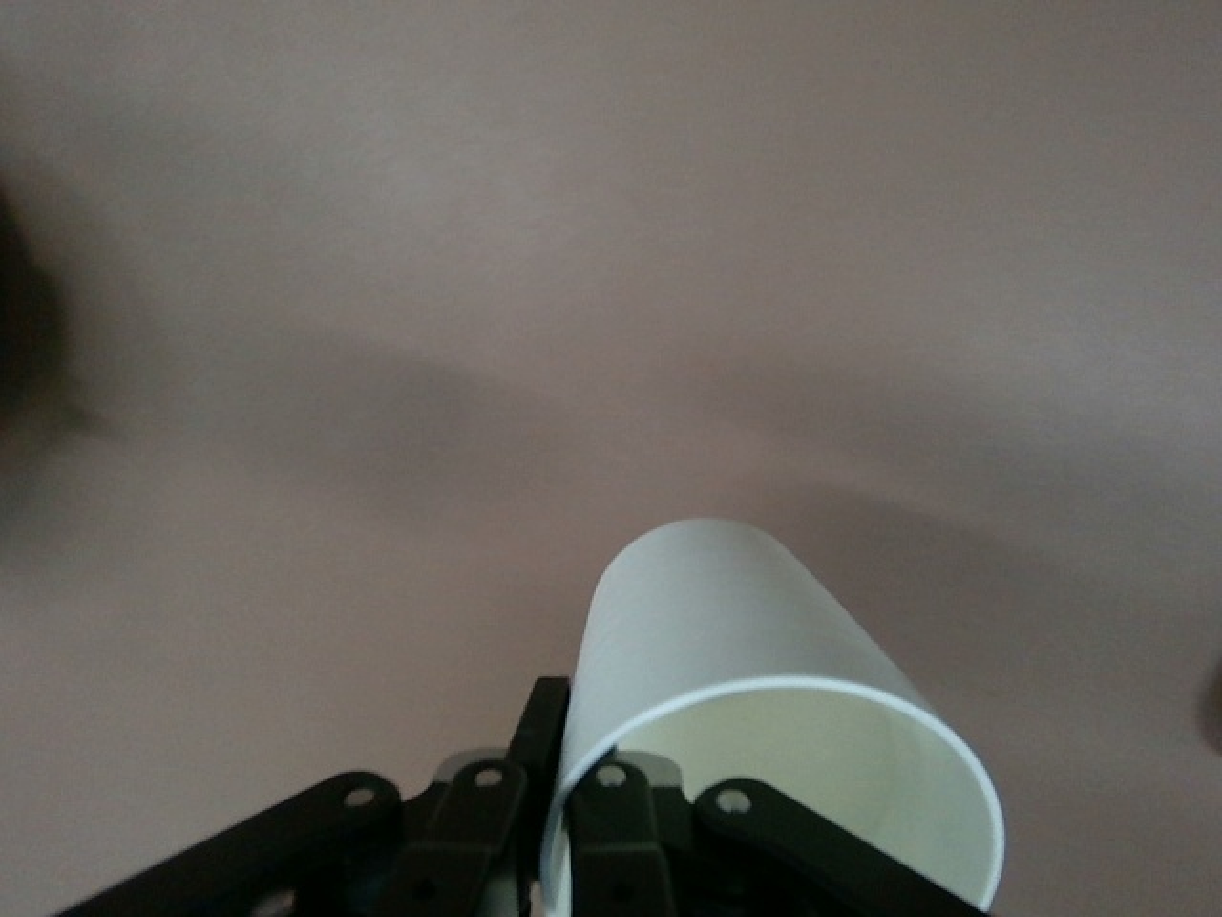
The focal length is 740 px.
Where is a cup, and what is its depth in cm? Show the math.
Location: (722, 663)
Edge pixels: (567, 719), (935, 712)
Span in pixels = √((935 − 567)² + (719 − 712)²) = 368 px
Real span ≈ 6.3 cm
Distance from the camera = focal length × real span / span in pixels = 740 × 6.3 / 368 = 12.7 cm
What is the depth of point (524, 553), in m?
0.36
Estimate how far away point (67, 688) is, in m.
0.40
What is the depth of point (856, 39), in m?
0.29
